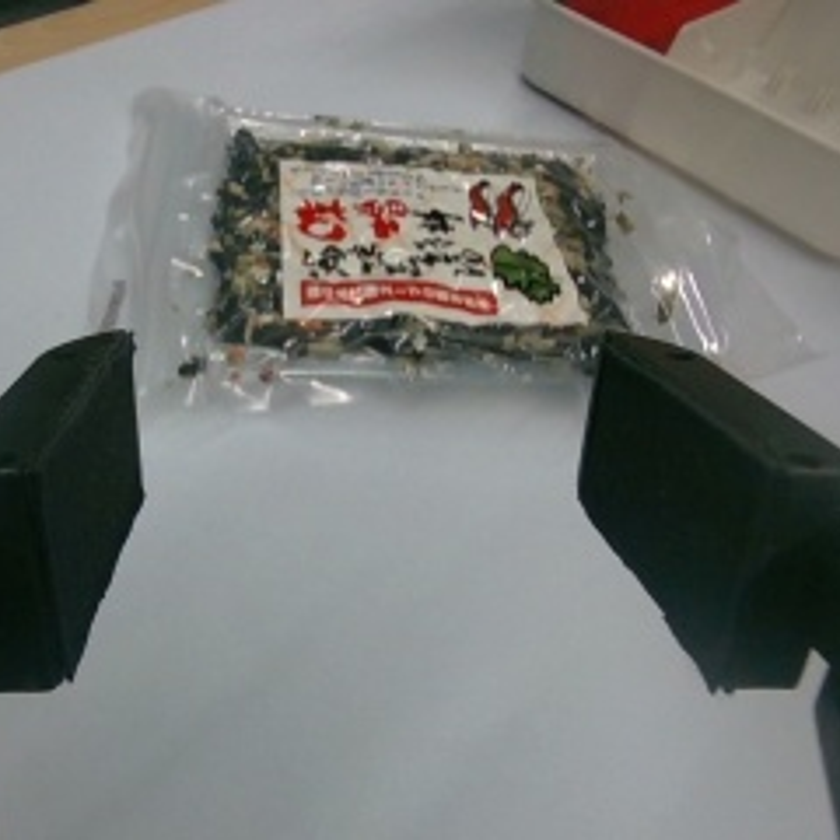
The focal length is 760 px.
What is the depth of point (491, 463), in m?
0.274
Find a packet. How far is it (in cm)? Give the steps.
Pixel: (337, 253)
Opposite edges: (106, 239), (781, 317)
Size in pixels = √((781 − 106)² + (317 − 239)²) = 679 px
True size ≈ 29.8 cm
Distance from the camera = focal length × true size ÷ size in pixels = 760 × 29.8 ÷ 679 = 33.4 cm
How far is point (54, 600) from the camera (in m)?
0.077
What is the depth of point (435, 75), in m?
0.432
